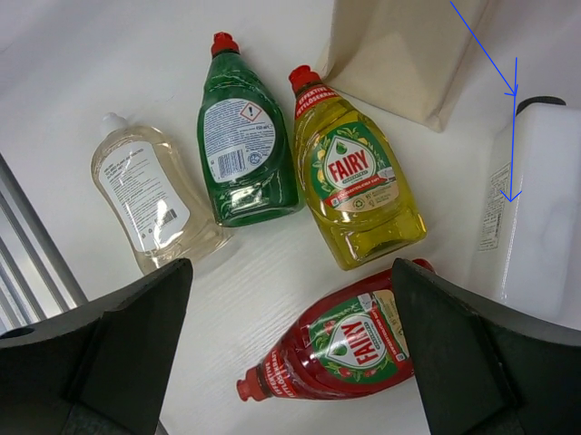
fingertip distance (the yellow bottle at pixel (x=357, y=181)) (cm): 18.5
